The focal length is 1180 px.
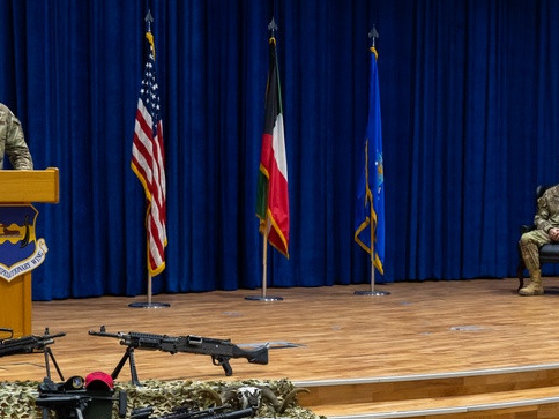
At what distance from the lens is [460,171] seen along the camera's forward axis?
11748 millimetres

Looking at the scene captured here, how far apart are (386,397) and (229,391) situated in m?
1.03

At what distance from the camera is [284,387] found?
5698 mm

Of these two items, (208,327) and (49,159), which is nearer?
(208,327)

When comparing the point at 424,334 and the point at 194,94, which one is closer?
the point at 424,334

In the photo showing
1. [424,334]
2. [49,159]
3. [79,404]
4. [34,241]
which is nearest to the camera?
[79,404]

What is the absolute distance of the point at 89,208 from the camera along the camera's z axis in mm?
9806

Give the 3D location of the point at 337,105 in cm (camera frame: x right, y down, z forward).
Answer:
(55, -98, 1107)

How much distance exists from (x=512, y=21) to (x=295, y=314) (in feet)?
15.6

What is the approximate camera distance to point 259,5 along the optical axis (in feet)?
34.5

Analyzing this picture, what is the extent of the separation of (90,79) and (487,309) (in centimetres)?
373

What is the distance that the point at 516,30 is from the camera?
12052 millimetres

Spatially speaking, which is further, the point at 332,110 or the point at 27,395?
the point at 332,110

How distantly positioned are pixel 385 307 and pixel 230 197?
185 cm

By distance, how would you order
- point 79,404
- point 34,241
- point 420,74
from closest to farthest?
point 79,404 < point 34,241 < point 420,74

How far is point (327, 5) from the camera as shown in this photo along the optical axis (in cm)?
1093

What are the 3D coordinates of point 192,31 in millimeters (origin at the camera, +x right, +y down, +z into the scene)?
(-747, -1529, 10208)

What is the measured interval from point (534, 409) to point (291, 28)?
5.46 m

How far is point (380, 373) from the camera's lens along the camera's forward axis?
20.3 ft

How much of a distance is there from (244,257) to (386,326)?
2.57m

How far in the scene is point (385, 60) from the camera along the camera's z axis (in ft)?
37.3

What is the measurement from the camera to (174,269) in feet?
33.3

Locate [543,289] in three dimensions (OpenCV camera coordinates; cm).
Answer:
(247, 75, 1094)
